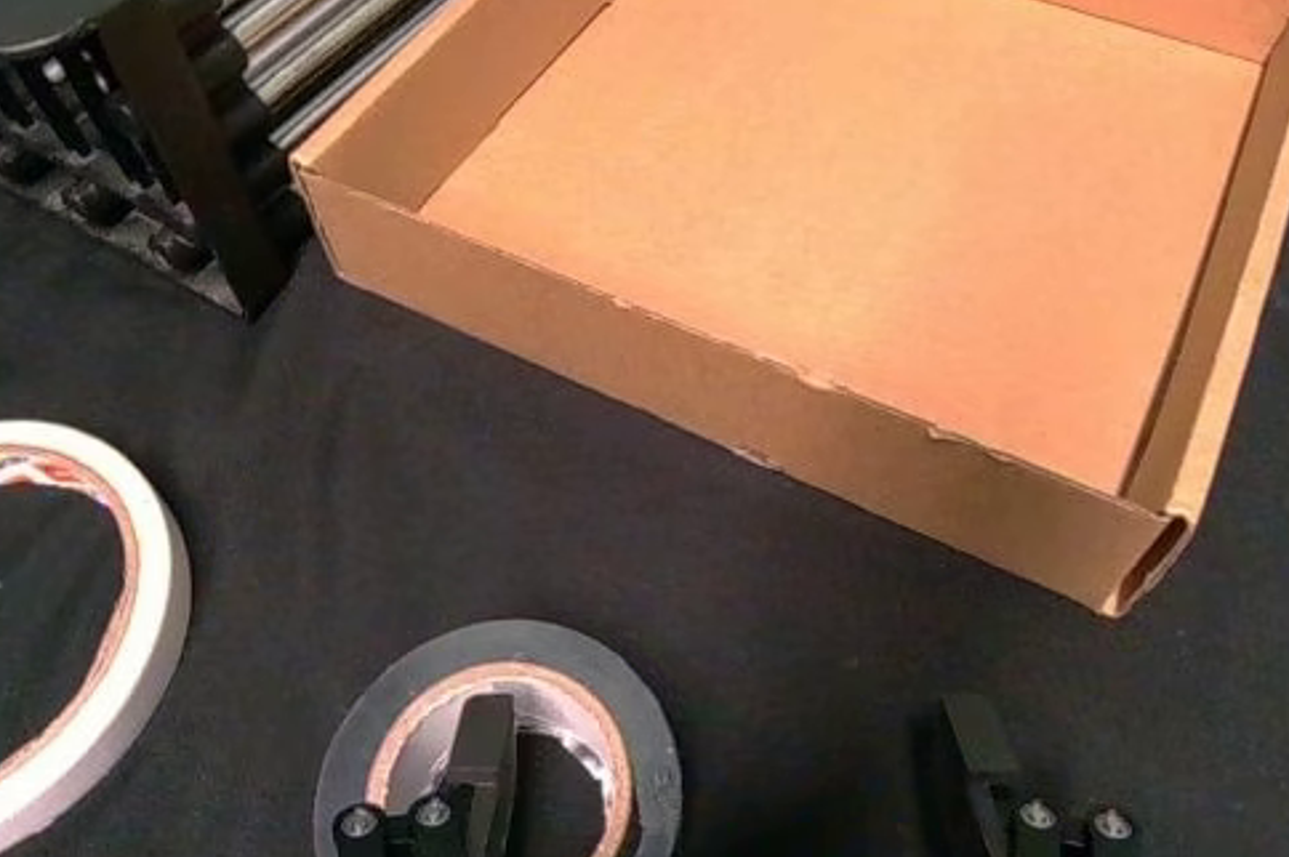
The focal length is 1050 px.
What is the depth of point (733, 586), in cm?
21.6
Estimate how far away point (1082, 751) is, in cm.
19.5
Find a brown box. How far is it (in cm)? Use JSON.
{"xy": [872, 150], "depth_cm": 28.9}
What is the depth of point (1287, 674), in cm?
20.3
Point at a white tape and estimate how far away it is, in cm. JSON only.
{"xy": [11, 802], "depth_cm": 18.4}
